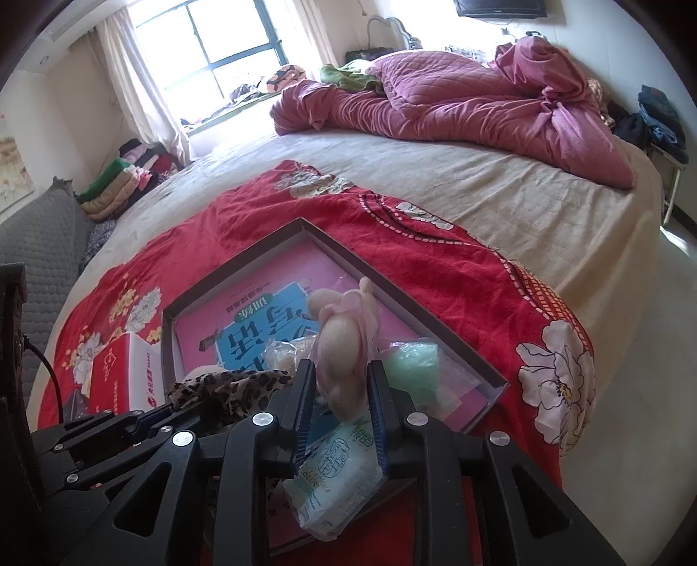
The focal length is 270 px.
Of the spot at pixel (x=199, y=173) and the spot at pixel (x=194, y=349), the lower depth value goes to the spot at pixel (x=194, y=349).
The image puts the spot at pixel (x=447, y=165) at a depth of 40.9 cm.
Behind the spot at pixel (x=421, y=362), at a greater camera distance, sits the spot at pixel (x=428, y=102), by 35.4 cm.
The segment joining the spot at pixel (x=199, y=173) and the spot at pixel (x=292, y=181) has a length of 86.2 cm.
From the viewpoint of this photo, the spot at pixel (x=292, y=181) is 52.7 cm away.
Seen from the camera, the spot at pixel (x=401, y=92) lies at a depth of 57.3 cm.
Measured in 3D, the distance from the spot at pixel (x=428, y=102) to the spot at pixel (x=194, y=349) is 69.0 cm.
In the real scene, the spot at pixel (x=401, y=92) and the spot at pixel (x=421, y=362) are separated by 75.3 cm, point to point.
